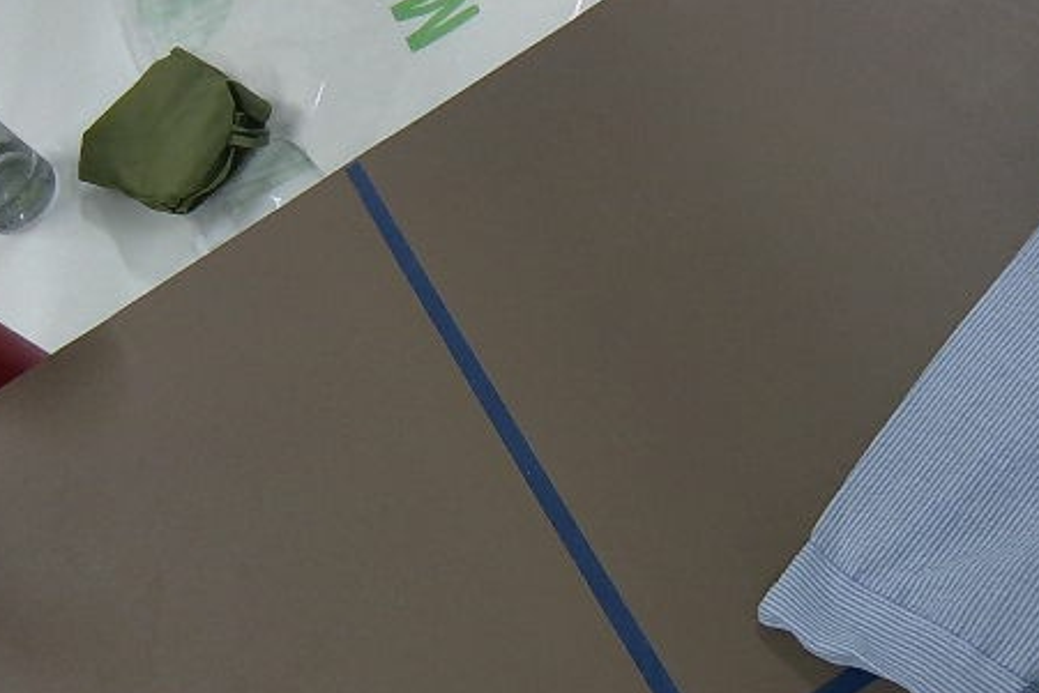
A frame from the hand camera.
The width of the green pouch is 107 mm.
